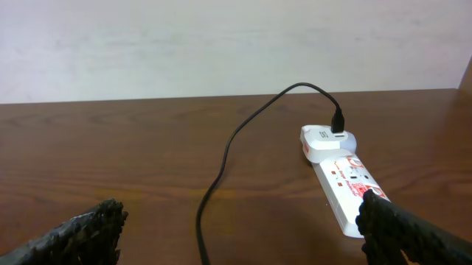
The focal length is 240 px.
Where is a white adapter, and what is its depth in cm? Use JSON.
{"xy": [346, 179], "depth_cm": 30.4}
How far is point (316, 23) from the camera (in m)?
0.530
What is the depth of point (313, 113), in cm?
51.4
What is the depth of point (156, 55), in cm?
56.4
